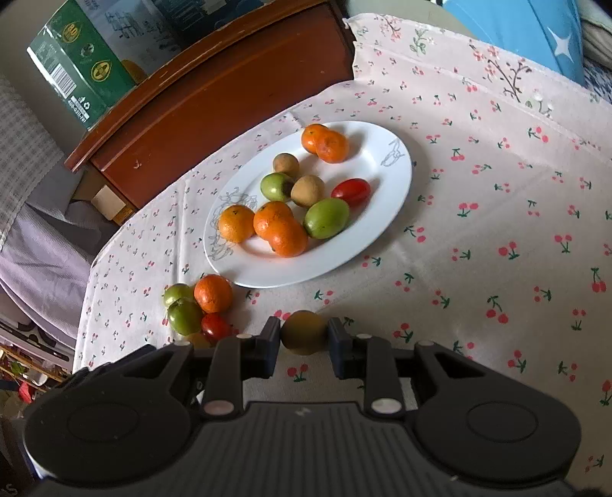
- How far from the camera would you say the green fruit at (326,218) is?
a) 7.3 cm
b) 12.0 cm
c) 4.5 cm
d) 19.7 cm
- d
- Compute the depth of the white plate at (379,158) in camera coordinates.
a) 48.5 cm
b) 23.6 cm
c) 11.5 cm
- b
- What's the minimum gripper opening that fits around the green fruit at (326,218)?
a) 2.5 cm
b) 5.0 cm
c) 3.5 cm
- c
